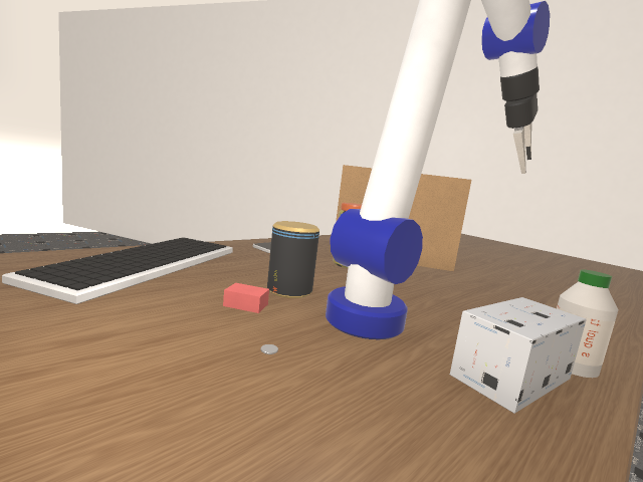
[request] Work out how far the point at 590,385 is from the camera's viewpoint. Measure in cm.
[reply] 39.1 centimeters.
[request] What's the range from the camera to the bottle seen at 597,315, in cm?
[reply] 39.4 centimeters.
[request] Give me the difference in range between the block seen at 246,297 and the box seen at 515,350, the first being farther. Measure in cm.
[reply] 15.5 centimeters.
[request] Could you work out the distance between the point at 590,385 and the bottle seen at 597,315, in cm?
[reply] 7.7 centimeters.
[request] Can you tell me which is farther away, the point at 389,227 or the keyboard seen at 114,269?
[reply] The keyboard seen at 114,269.
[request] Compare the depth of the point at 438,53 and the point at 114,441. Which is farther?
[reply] The point at 438,53.
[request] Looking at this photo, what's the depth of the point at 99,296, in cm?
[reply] 46.7 centimeters.
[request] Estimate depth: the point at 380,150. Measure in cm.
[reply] 45.1 centimeters.
